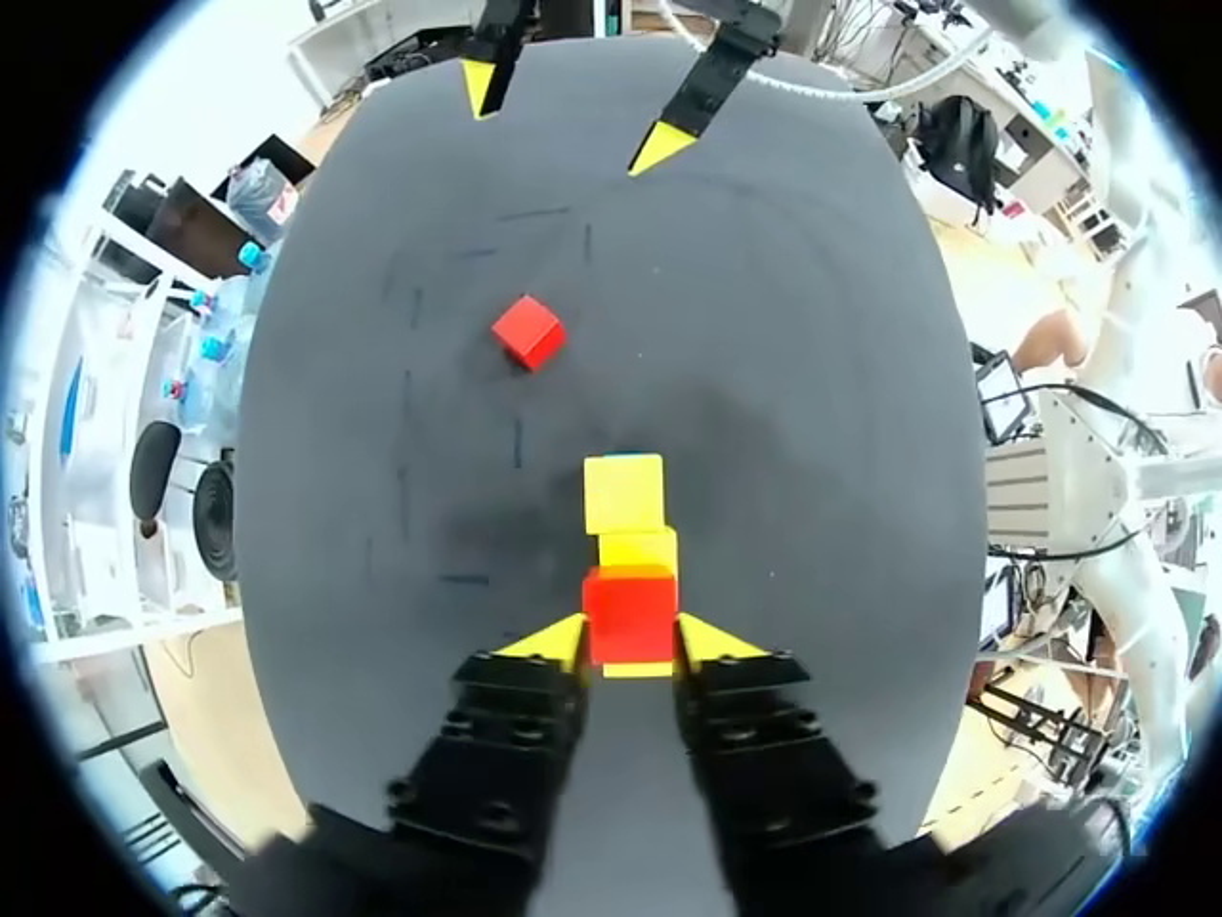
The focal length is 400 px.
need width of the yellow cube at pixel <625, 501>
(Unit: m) 0.030
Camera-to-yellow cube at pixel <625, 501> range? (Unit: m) 0.155
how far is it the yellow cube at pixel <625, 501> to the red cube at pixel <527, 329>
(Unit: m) 0.130
